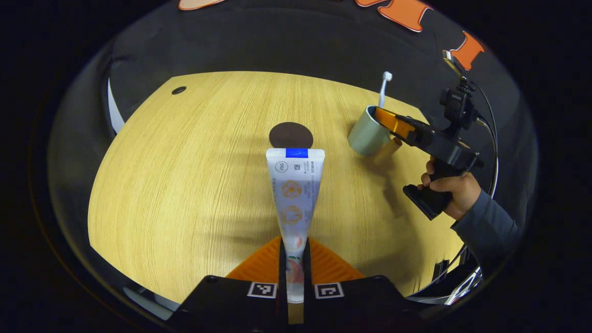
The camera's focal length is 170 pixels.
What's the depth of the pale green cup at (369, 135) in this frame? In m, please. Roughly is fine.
0.28
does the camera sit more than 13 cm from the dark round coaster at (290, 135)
yep
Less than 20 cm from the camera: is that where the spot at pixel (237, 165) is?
nope
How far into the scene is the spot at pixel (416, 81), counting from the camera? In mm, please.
374
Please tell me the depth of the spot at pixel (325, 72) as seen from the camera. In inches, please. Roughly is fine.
17
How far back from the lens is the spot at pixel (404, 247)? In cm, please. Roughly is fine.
23
